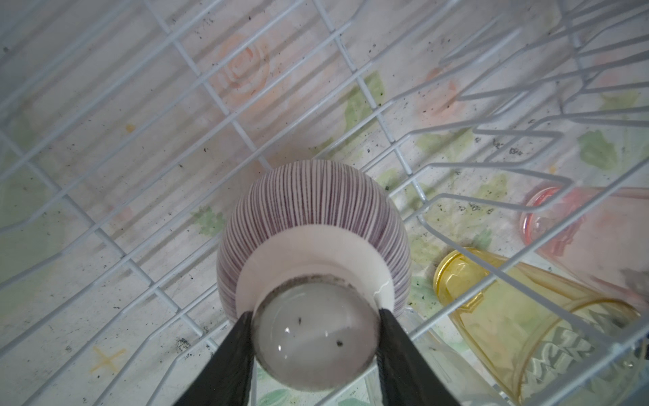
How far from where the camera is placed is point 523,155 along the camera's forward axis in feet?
0.66

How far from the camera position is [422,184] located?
0.19 metres

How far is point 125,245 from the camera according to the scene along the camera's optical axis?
0.17 metres

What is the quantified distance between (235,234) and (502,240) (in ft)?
0.79

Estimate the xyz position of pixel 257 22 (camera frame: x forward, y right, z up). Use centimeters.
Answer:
(15.5, -4.0, 11.0)

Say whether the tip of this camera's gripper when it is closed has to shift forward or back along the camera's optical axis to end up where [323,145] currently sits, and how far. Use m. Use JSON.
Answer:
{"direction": "forward", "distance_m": 0.082}

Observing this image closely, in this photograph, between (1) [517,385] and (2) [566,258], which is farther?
(2) [566,258]

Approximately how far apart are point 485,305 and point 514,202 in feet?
0.35

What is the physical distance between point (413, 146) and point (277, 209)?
135 millimetres

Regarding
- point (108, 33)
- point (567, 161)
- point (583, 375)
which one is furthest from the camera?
point (567, 161)

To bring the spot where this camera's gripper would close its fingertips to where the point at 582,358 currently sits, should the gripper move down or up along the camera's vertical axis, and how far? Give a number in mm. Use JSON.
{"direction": "down", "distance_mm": 17}

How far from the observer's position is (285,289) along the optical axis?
82mm

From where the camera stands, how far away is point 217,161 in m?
0.17

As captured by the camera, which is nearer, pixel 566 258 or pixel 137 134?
pixel 137 134

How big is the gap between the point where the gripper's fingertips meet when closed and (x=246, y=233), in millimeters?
47

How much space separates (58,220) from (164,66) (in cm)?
12.9

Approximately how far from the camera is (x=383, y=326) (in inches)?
3.49

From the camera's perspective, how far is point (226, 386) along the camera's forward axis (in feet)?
0.21

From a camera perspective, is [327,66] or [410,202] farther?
[410,202]

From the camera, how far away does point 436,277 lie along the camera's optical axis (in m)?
0.21

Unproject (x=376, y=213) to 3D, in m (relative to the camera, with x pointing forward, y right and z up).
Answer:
(0.104, 0.027, -0.008)

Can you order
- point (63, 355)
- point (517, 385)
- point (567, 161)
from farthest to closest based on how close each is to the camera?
1. point (567, 161)
2. point (63, 355)
3. point (517, 385)

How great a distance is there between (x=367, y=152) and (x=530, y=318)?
0.14 meters

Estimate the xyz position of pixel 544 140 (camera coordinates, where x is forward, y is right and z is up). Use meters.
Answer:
(0.200, 0.201, 0.045)

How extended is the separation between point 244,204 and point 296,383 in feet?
0.24

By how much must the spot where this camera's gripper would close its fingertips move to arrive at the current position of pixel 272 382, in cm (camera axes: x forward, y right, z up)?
(11.7, -3.9, -11.1)

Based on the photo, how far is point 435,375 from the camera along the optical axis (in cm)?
6.3
